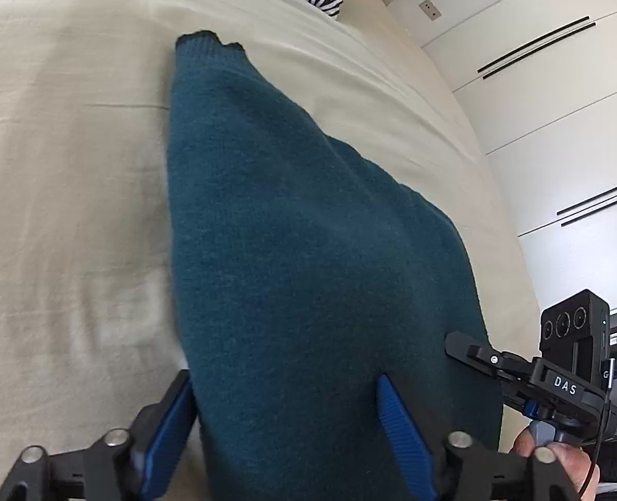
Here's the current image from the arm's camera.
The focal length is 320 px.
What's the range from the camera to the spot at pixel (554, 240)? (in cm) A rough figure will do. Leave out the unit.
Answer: 123
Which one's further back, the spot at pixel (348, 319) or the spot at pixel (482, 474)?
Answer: spot at pixel (348, 319)
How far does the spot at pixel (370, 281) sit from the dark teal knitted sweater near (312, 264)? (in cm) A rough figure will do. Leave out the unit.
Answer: 3
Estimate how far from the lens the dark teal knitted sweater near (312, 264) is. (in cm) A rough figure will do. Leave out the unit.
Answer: 11
